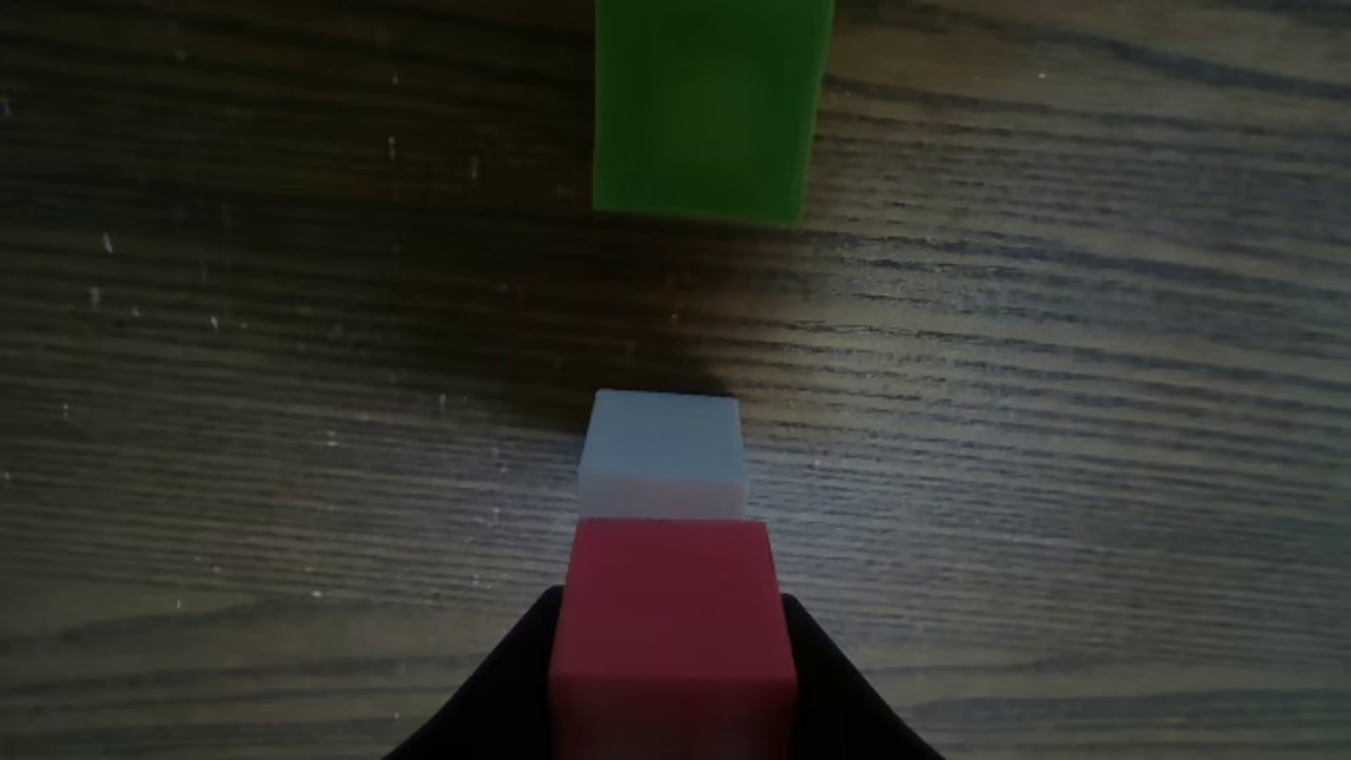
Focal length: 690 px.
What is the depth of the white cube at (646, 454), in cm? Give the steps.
Actual size: about 2.5 cm
Endpoints: (584, 452), (744, 458)
Apparent size = sqrt((744 - 584)^2 + (458 - 452)^2) = 160 px
Distance from the camera = focal length * actual size / apparent size = 690 * 2.5 / 160 = 10.8 cm
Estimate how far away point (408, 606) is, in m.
0.151
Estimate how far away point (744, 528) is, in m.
0.096
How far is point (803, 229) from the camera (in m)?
0.111
